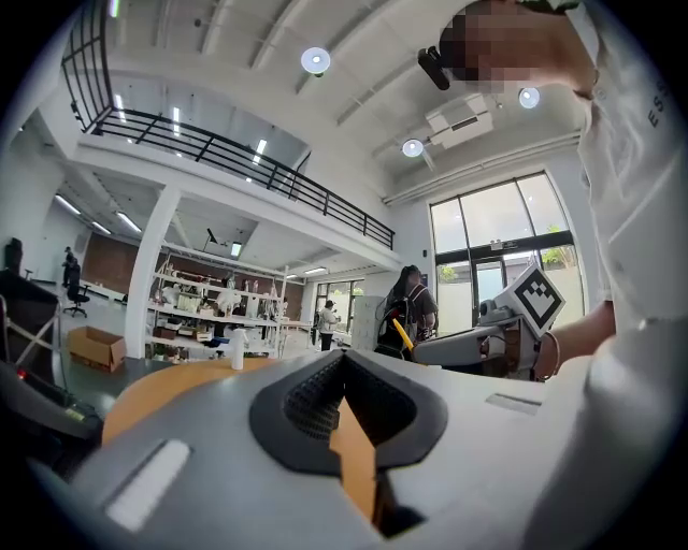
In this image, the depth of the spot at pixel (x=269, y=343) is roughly 8.4 feet.
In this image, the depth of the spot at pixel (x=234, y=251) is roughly 11.7 feet.
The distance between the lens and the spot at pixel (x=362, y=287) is 19.6 feet.
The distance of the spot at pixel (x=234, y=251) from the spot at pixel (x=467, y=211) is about 20.5 feet.
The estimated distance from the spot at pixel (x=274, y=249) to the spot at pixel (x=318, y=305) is 9.8 feet.
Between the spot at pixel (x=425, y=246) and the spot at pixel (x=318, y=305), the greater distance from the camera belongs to the spot at pixel (x=318, y=305).
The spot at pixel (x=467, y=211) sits 12.2 feet from the camera.
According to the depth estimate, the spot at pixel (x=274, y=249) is 14.2 feet from the camera.
